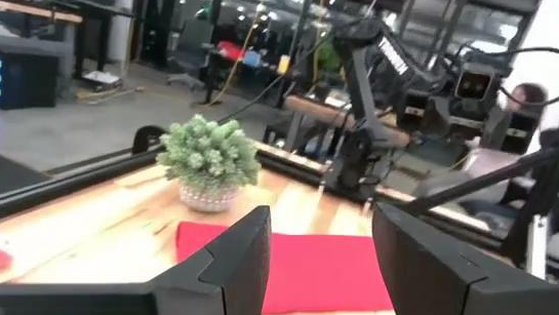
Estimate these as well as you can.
What is the depth value of the surface at column 34, row 206? Use inches.
17.0 inches.
What is the depth value of the surface at column 252, row 63? Use inches.
172.9 inches.
What is the depth value of the surface at column 516, row 172? Use inches.
24.4 inches.
What is the depth value of the surface at column 271, row 22? Use inches.
172.5 inches.
